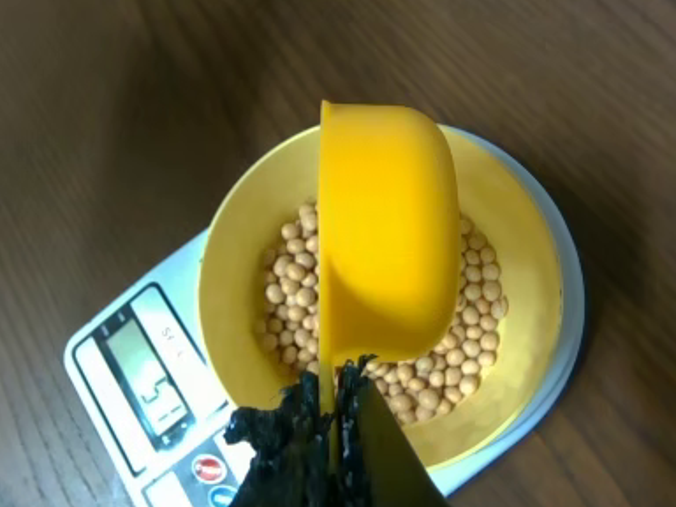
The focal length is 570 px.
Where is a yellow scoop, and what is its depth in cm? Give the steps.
Location: (388, 182)
Edge pixels: (389, 106), (389, 360)
Apparent size = 360 - 106 = 254 px
True size ≈ 5.6 cm
Distance = focal length × true size / apparent size = 570 × 5.6 / 254 = 12.6 cm
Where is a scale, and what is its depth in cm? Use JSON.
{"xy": [146, 384], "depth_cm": 25.9}
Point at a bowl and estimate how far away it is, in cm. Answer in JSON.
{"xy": [275, 185], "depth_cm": 21.7}
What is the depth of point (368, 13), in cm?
32.1
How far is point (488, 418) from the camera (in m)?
0.18
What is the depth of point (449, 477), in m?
0.22
